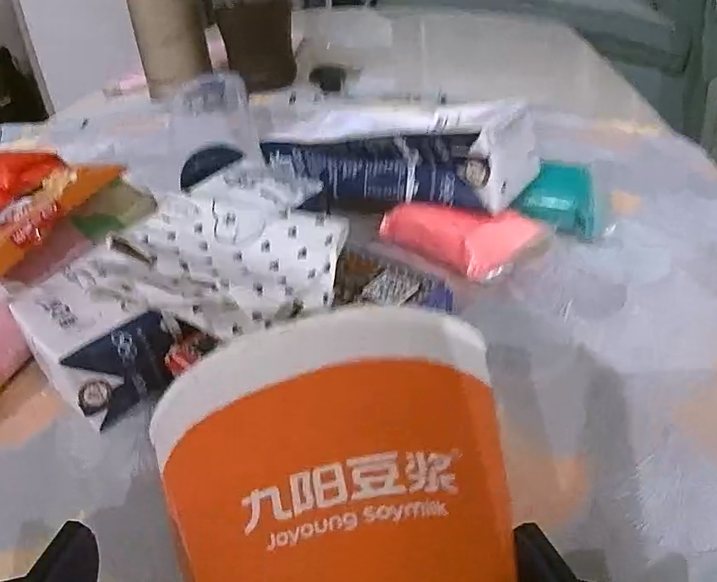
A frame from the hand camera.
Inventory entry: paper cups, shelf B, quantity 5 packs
**What's the camera depth reading for pixel (209, 323)?**
15.7cm

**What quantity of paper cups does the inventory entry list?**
The entry lists 5 packs of paper cups.

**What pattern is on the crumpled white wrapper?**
It has small dark marks scattered over a white background.

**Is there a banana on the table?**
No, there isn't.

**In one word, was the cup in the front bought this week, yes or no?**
Can't-tell

